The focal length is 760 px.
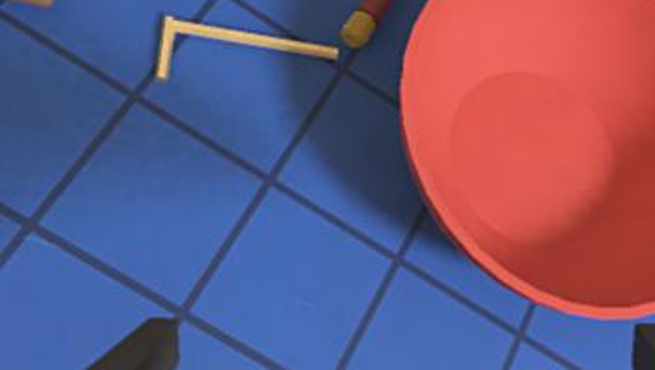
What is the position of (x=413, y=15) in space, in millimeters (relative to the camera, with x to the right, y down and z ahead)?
(30, -59, 263)

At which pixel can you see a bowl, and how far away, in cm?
(573, 134), 25.9 cm

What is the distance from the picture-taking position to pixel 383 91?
0.823 feet

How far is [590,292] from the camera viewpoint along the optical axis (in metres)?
0.224

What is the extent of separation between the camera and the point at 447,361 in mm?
228

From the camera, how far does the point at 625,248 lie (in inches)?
9.50

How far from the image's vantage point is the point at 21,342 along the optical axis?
20.4 centimetres

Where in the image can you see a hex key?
[229, 36]

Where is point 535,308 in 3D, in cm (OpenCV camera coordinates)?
(6.7, 4.0, 24.0)

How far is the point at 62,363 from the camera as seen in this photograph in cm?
20.5

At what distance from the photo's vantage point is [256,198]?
0.230m

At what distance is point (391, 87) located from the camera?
25.2 centimetres
